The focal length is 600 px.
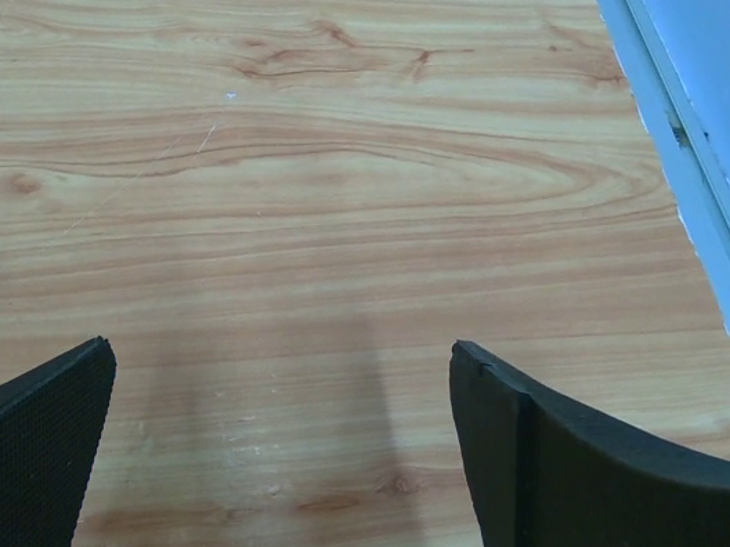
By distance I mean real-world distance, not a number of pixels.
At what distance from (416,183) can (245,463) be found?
123mm

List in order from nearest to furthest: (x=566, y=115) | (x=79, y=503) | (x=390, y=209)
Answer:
(x=79, y=503) < (x=390, y=209) < (x=566, y=115)

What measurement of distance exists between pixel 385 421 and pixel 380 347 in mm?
25

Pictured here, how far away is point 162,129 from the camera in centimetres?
21.2

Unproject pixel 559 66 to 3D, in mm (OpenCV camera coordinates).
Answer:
(88, -95, 282)

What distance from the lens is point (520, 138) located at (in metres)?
0.26

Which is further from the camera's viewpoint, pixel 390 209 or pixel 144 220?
pixel 390 209

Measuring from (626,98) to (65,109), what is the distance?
24.2 centimetres

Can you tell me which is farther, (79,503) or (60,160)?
(60,160)

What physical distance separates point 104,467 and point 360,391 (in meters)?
0.08

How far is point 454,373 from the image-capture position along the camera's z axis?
14.9 cm

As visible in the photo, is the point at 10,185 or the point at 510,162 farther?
the point at 510,162

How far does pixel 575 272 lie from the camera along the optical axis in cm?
23.8

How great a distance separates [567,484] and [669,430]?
159 mm

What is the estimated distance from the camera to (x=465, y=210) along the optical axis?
0.24m

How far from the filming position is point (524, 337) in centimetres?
22.0

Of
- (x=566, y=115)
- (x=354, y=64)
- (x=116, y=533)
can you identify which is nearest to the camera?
(x=116, y=533)

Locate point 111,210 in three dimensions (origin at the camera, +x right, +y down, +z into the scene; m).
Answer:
(-0.086, -0.021, 0.195)

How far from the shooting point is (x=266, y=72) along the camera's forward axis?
23.6cm

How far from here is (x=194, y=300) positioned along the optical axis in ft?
0.63

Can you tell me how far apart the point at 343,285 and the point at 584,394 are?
94 mm

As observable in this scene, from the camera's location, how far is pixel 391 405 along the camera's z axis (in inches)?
7.73

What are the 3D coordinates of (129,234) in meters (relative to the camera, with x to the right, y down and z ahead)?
(-0.079, -0.013, 0.193)
